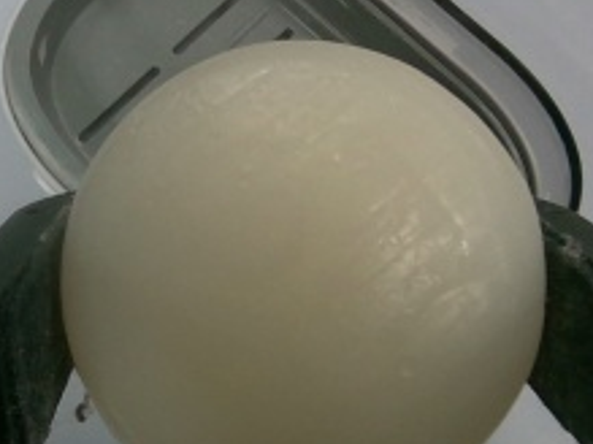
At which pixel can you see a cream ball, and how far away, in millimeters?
(304, 280), 72 mm
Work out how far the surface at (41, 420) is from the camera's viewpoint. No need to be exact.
Around 75 mm.
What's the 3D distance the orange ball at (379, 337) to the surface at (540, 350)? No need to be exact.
I don't see an orange ball.
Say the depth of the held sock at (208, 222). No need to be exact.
I don't see the held sock anywhere in the frame.
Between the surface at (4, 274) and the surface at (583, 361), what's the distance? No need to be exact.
Around 74 mm.
